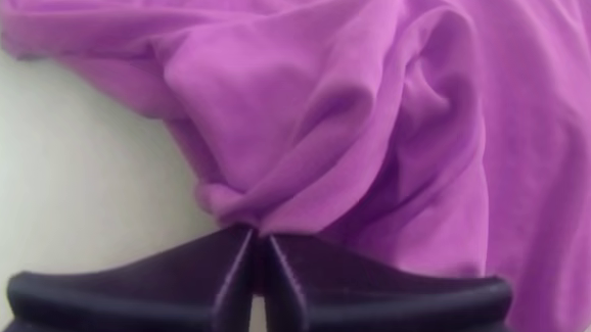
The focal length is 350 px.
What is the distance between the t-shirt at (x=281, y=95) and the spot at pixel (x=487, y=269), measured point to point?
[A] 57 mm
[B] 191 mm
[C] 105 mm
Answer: C
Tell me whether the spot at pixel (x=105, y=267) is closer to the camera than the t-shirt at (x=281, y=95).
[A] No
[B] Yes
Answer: A
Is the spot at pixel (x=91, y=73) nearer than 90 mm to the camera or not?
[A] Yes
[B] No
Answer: B
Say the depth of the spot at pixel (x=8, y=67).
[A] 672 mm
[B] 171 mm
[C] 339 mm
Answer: B
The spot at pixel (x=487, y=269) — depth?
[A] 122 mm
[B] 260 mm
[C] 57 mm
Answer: A
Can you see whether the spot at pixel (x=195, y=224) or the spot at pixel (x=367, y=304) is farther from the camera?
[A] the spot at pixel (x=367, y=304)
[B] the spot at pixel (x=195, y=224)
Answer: B
